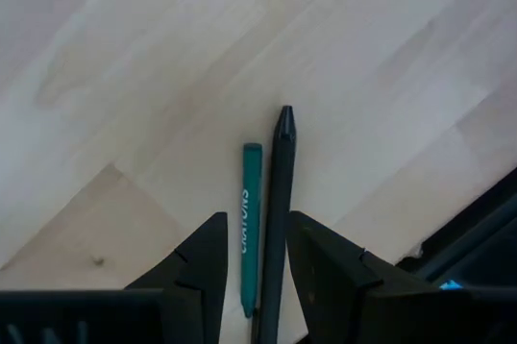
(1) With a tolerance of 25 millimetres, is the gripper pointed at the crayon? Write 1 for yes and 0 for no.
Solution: 1
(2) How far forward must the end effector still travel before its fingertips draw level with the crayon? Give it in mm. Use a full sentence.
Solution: The along-axis distance from the fingertips to the crayon works out to 30 millimetres.
